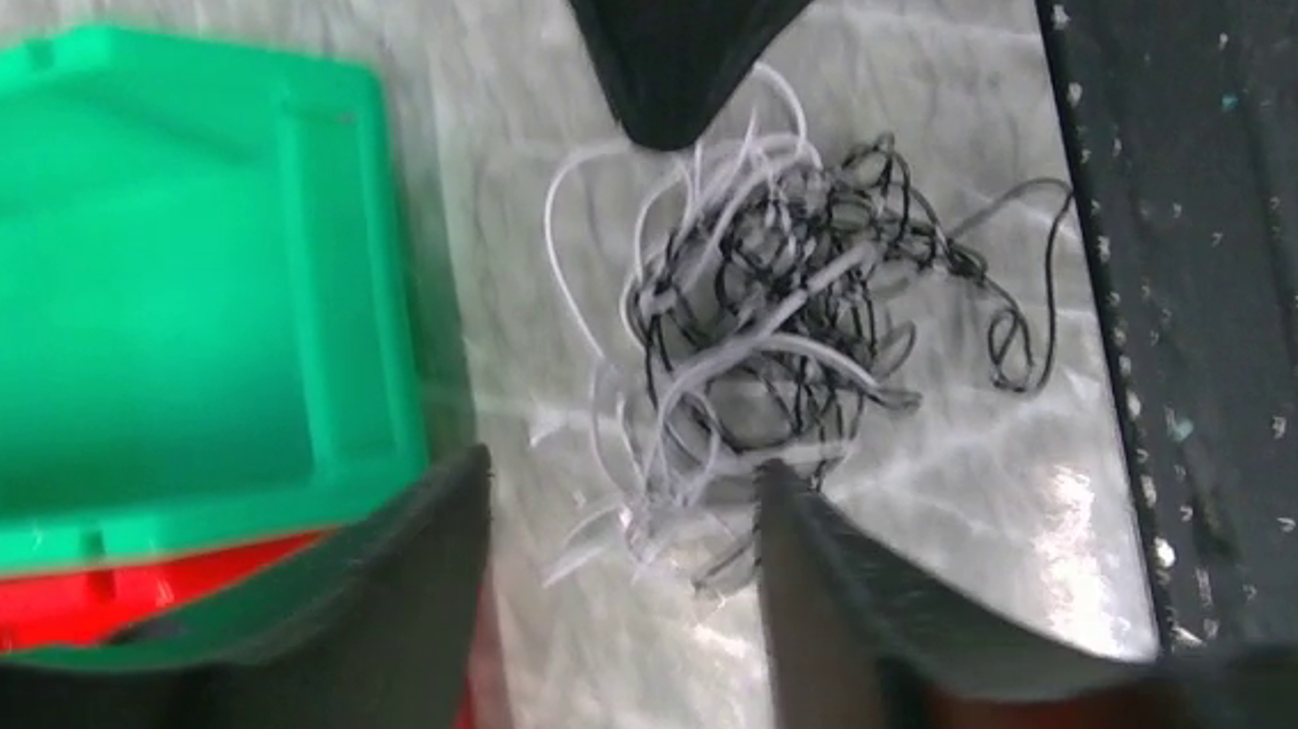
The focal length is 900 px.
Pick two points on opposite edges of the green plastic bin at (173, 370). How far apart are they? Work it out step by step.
Physical size ≈ 12.0 cm
Edge pixels: (123, 27), (180, 551)
Size in pixels = sqrt((180 - 123)^2 + (551 - 27)^2) = 527 px
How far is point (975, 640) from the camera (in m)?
0.08
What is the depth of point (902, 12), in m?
0.24
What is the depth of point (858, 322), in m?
0.24
